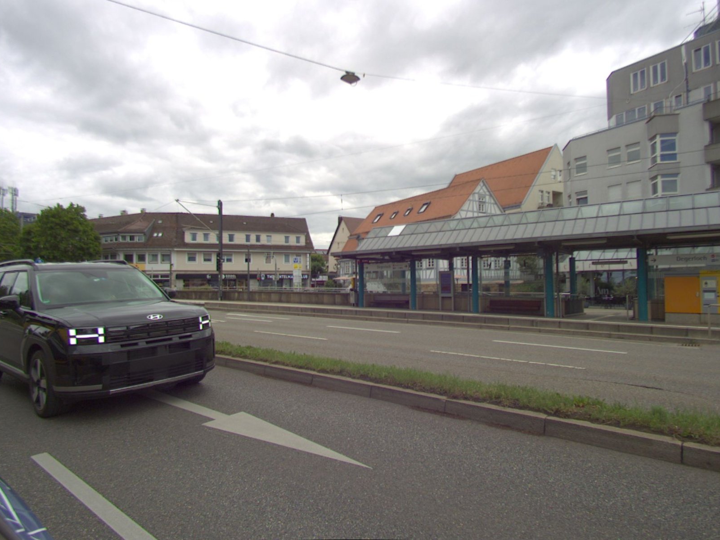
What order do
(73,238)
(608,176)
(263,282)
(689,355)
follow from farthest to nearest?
(263,282) > (73,238) > (608,176) > (689,355)

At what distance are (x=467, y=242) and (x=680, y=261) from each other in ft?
29.2

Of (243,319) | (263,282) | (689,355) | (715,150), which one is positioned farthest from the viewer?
(263,282)

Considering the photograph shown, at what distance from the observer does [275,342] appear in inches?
423

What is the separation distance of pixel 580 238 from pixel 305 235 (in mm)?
55624

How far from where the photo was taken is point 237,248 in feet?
217

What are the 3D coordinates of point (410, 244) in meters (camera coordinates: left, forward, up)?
(-2.82, 25.17, 1.41)

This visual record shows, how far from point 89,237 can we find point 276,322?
49.4m

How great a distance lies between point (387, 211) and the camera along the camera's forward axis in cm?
5577

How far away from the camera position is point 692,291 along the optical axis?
1705 cm

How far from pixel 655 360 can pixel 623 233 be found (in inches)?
375

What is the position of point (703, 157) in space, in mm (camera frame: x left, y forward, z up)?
(-23360, 30715, 7435)

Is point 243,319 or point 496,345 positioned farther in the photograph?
point 243,319

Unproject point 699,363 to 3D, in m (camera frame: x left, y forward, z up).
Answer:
(-6.27, 8.35, -1.68)

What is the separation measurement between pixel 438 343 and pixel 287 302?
67.8 ft

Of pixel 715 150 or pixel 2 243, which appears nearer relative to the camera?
pixel 715 150

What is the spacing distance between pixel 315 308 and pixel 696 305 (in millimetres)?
18406

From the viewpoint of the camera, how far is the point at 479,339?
1241 centimetres

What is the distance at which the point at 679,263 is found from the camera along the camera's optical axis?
56.8ft

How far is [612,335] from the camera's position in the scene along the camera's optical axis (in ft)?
43.5

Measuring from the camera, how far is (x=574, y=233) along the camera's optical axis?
20.0 m

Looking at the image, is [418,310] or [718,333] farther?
[418,310]

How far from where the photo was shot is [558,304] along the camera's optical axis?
19.9 meters
